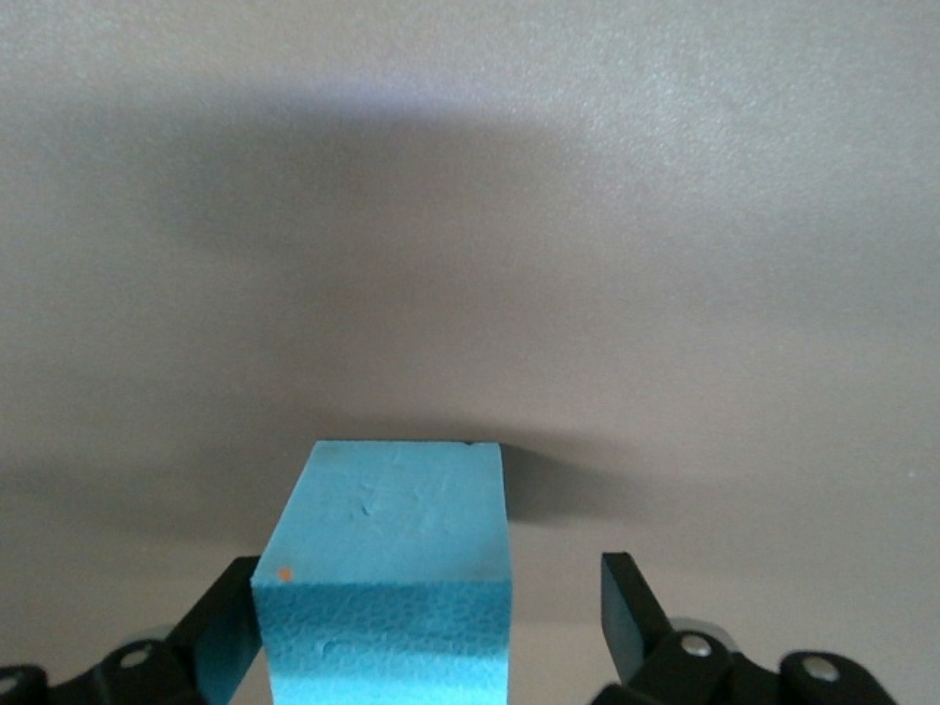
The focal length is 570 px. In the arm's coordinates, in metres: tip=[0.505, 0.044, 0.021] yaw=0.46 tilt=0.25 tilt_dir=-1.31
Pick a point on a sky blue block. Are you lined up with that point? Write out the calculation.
Sky blue block: pixel (384, 579)
Going straight down, the gripper lands at: (436, 561)
Error right in the picture ≈ -0.007 m
Error up in the picture ≈ 0.027 m, ignoring height (the point only appears below the landing spot because of the viewpoint)
Picture right, in the arm's axes = (cos(yaw), sin(yaw)) = (cos(0.46), sin(0.46)) = (0.896, 0.444)
Picture up, in the arm's axes = (-sin(yaw), cos(yaw)) = (-0.444, 0.896)
Move = error right × picture right + error up × picture up = -0.007 × (0.896, 0.444) + 0.027 × (-0.444, 0.896) = (-0.018, 0.021) m
Goal = tip + move = (0.505, 0.044) + (-0.018, 0.021) = (0.487, 0.065) m
Distance to move = √((-0.018)² + 0.021²) = 0.028 m
Lined up (within 0.02 m)? 0.028 ≥ 0.02, so no
